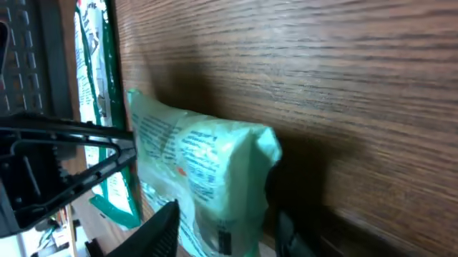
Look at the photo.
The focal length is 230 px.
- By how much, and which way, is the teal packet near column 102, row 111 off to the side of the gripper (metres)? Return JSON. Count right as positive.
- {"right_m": -0.125}
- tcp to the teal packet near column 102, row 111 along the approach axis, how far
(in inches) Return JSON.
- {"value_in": 5.7}
